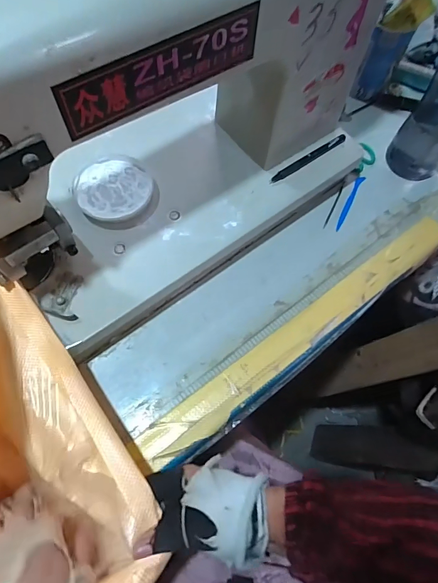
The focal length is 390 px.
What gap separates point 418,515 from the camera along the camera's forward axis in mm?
293

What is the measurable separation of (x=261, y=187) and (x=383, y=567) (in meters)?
0.384

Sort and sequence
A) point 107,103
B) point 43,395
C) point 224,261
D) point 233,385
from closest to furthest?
point 107,103 → point 43,395 → point 233,385 → point 224,261

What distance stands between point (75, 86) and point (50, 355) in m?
0.243

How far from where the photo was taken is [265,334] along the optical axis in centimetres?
45.5

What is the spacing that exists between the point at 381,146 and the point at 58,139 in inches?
18.67

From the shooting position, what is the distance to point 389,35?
1.755 ft

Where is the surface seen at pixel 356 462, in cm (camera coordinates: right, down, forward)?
(31.2, 38.9, 87.7)

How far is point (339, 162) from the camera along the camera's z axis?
19.42 inches

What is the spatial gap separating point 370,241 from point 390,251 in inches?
1.12

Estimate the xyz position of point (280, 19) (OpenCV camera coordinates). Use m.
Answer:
(0.049, -0.216, 0.306)

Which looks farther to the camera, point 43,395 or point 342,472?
point 342,472

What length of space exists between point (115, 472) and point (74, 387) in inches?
3.36

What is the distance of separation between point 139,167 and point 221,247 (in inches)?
5.88

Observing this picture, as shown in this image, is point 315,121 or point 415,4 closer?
point 315,121

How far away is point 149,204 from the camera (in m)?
0.454

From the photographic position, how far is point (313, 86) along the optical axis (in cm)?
40.6

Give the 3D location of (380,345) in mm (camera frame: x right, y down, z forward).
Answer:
(296, 98, 706)

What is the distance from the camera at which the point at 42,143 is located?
0.838 ft

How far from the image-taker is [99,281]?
41.2cm

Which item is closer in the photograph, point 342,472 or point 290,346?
point 290,346

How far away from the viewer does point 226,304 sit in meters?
0.468

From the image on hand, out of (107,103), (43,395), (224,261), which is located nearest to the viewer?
(107,103)
